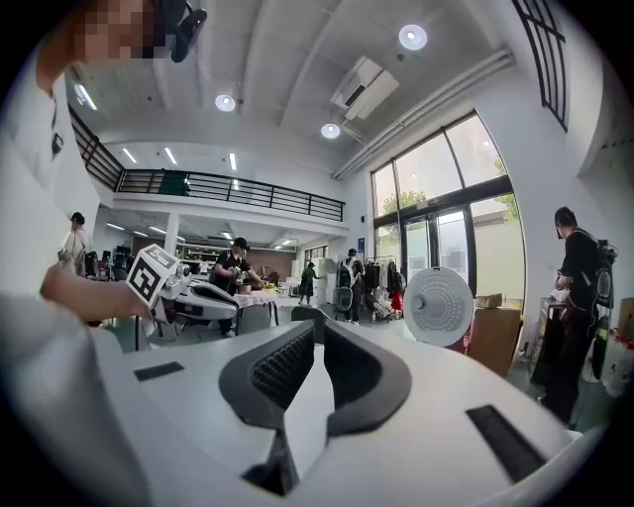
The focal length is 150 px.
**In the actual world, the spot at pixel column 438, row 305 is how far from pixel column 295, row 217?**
about 4.19 m

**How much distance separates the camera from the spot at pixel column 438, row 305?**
about 0.40 m

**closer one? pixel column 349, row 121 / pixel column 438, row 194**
pixel column 438, row 194

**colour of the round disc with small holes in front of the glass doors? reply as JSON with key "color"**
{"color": "white"}

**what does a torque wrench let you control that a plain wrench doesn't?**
How tightly a fastener is turned

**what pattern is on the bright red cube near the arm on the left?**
The cube is white, not red; it has a black square marker pattern

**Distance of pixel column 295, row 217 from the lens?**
about 4.30 m

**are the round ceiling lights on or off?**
On

